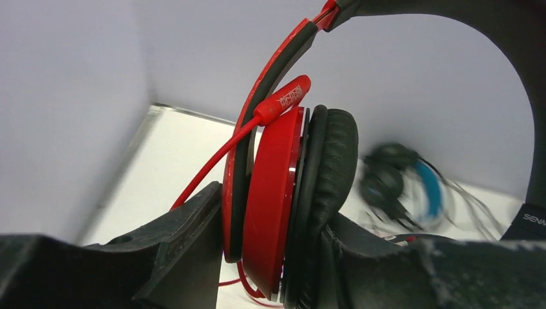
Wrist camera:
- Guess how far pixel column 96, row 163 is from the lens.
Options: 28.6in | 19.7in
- 19.7in
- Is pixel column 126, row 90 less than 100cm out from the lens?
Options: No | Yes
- Yes
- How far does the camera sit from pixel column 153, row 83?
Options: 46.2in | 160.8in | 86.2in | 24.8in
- 24.8in
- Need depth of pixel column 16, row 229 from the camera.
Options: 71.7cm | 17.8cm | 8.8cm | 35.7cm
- 35.7cm
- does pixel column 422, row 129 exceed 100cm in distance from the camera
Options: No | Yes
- No
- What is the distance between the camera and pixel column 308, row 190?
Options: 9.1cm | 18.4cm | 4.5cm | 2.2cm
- 9.1cm
